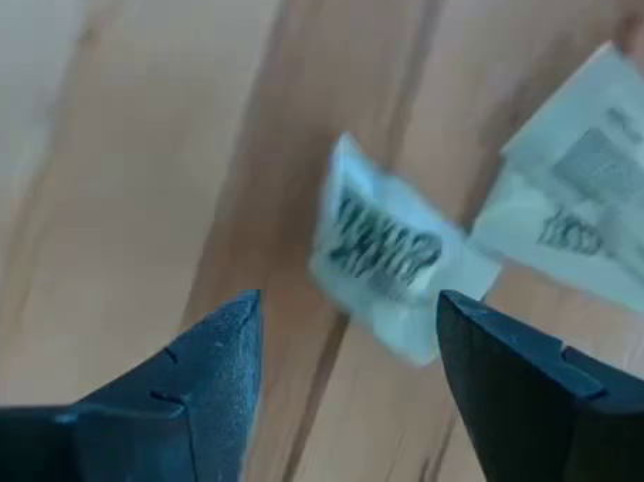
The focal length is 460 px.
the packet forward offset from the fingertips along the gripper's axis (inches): 0.5
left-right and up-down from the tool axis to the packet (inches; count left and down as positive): -0.4, -0.2
